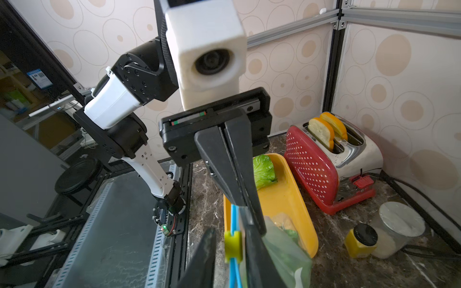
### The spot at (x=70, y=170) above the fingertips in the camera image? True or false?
True.

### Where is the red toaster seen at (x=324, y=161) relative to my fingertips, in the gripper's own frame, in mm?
It's 253 millimetres right, 149 millimetres down and 309 millimetres forward.

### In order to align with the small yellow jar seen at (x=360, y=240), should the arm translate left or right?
Pretty sure it's right.

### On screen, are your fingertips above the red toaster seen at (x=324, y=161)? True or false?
False.

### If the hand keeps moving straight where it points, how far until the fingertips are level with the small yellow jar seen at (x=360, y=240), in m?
0.179 metres.

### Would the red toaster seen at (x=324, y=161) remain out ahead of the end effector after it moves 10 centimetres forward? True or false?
True

